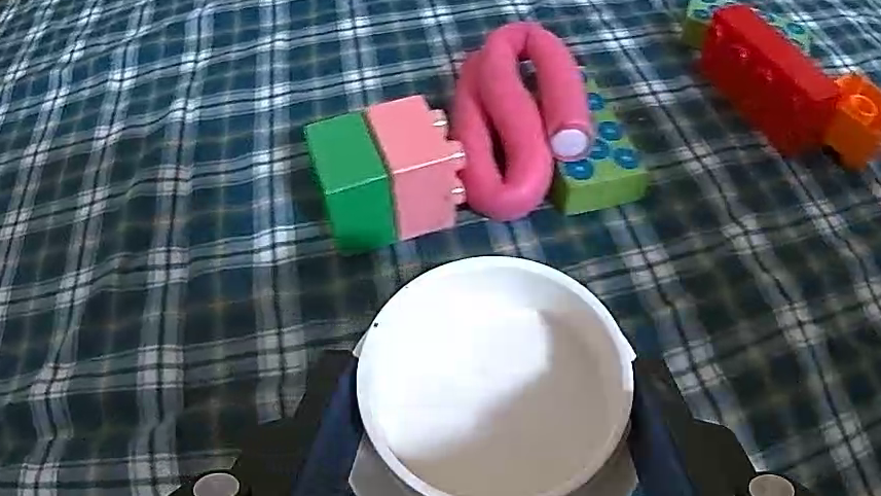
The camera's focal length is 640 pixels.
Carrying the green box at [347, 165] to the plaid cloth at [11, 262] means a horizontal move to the left in the frame.
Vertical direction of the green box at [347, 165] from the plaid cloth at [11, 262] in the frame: up
